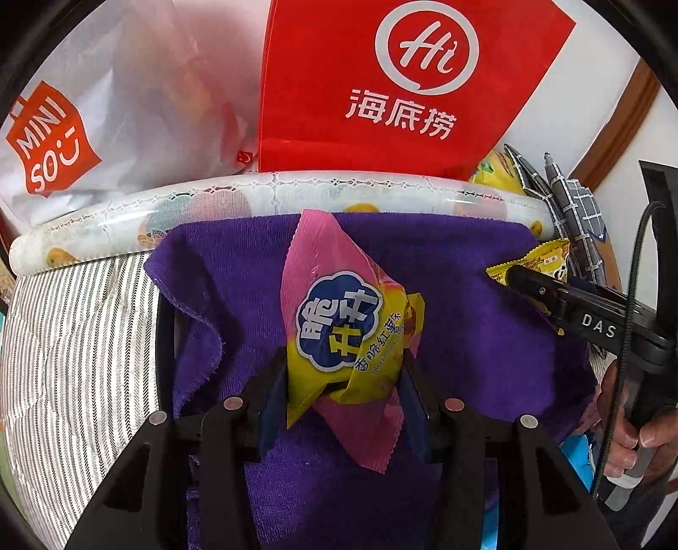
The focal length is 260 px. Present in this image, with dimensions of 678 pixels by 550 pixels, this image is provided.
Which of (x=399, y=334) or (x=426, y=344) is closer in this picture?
(x=399, y=334)

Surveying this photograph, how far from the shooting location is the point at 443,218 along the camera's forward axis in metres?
0.200

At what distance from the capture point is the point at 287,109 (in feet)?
0.518

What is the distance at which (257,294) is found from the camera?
0.519ft

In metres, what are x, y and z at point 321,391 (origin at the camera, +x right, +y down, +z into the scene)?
(-0.008, 0.038, 0.091)

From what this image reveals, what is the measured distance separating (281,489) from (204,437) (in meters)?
0.089

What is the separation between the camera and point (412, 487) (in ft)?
0.401

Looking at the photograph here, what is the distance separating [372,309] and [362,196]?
11.1cm

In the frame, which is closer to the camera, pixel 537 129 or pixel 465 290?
pixel 465 290

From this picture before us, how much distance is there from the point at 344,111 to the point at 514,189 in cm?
26.6

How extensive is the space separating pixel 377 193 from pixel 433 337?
112 mm

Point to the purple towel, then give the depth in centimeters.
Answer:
(466,296), 20.4 centimeters

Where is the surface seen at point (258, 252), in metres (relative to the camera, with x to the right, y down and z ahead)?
(-0.055, -0.023, 0.160)

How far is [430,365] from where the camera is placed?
166 mm

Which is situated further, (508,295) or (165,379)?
(508,295)

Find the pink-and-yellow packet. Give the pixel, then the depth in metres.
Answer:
[343,322], 0.092 metres

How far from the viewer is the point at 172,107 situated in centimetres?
11.3

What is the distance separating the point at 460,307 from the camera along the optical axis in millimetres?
197

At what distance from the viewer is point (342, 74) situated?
0.139 metres
